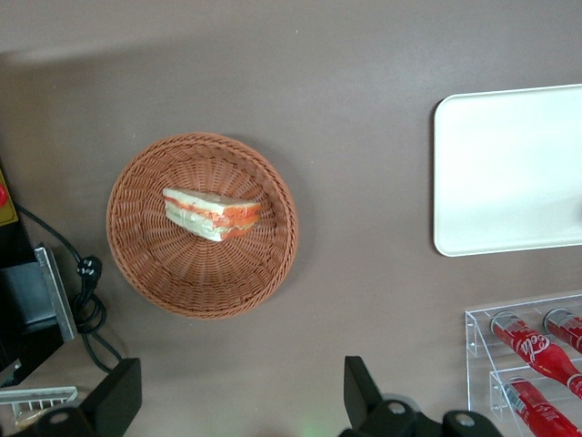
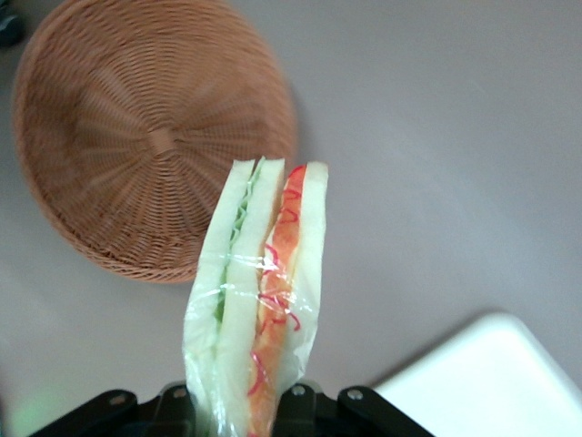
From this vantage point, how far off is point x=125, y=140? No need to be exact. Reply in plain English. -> Point x=125, y=140 has a depth from the camera of 40 centimeters.
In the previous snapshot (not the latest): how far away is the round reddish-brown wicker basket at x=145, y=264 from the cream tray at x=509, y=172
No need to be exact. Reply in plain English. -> The round reddish-brown wicker basket at x=145, y=264 lies at a distance from the cream tray at x=509, y=172 of about 61 centimeters.
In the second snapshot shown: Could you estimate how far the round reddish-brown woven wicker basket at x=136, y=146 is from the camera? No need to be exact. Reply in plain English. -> From the lens, the round reddish-brown woven wicker basket at x=136, y=146 is about 40 centimeters away.
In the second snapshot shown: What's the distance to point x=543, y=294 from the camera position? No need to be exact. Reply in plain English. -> The depth of point x=543, y=294 is 38 centimeters.
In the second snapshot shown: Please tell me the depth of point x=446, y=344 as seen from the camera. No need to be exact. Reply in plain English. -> Point x=446, y=344 has a depth from the camera of 40 centimeters.
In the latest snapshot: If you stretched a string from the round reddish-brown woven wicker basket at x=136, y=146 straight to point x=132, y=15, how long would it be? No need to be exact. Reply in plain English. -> The round reddish-brown woven wicker basket at x=136, y=146 and point x=132, y=15 sit about 13 centimeters from each other.
